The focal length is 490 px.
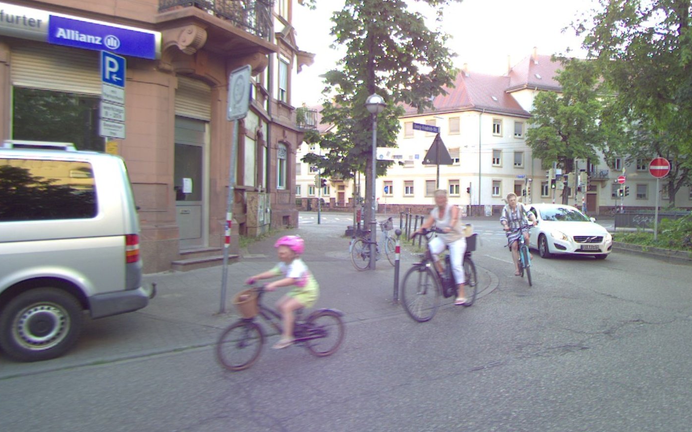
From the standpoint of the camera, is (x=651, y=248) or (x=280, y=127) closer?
(x=651, y=248)

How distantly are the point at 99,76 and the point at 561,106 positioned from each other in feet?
140

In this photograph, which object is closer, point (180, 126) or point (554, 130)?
point (180, 126)

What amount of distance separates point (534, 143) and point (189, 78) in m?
39.8

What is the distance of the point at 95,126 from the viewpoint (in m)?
6.96

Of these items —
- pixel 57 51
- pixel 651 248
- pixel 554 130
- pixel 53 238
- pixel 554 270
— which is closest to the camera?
pixel 53 238

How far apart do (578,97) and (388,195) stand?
21.8m

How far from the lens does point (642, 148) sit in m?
51.9

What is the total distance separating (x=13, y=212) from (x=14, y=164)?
0.46 metres

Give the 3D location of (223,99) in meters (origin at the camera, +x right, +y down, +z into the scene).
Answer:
(-1.64, -1.53, 6.79)

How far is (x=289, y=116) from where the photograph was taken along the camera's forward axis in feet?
76.4

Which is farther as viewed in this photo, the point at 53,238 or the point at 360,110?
the point at 360,110

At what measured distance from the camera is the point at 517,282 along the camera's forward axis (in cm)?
851

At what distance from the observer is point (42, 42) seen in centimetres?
889

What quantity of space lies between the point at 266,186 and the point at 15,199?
16.1m

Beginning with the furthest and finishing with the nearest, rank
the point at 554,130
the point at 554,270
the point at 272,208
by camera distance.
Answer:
the point at 554,130 → the point at 272,208 → the point at 554,270

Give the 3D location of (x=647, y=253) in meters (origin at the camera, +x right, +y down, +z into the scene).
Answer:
(8.75, 1.06, 13.28)

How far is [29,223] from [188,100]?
6191 mm

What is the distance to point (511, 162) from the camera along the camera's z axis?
49.1 m

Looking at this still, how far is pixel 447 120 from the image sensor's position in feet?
157

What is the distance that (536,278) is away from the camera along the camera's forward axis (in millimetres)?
8840

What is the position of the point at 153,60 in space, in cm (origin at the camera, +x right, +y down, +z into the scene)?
(-359, -283, 949)

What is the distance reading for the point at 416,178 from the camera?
50.3m
